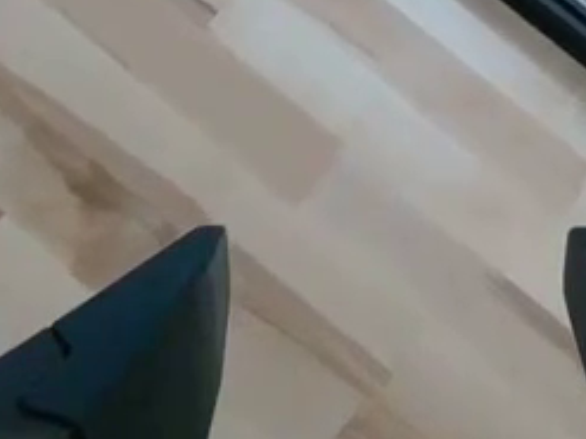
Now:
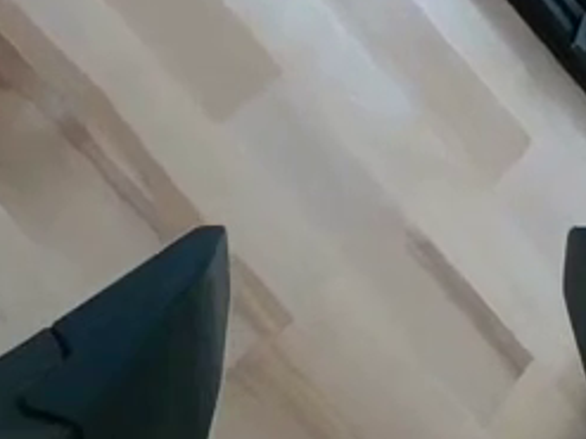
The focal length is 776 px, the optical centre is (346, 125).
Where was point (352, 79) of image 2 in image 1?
[411, 142]
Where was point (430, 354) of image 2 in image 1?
[528, 389]
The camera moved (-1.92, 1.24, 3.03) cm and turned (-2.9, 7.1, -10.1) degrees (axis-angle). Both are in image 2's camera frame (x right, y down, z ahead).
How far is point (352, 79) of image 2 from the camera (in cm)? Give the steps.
In image 1: (411, 142)
Lens distortion: small
Without the rotation = (411, 142) rotated by (2.9, -7.1, 10.1) degrees = (315, 106)
Parallax in x = 315 - 352 = -37 px
Pixels from centre = 315 - 346 = -31 px
Depth = (focal length · move right - pixels from centre · move ahead) / parallax = (776 · (-1.92) - (-31) · 3.03) / (-37) = (-1489.92 - (-93.93)) / (-37) = -1395.99 / (-37) = 37.7 cm
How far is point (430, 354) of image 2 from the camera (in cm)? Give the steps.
In image 1: (528, 389)
Lens distortion: small
Without the rotation = (528, 389) rotated by (2.9, -7.1, 10.1) degrees = (384, 360)
Parallax in x = 384 - 430 = -46 px
Pixels from centre = 384 - 346 = 38 px
Depth = (focal length · move right - pixels from centre · move ahead) / parallax = (776 · (-1.92) - 38 · 3.03) / (-46) = (-1489.92 - 115.14) / (-46) = -1605.06 / (-46) = 34.9 cm
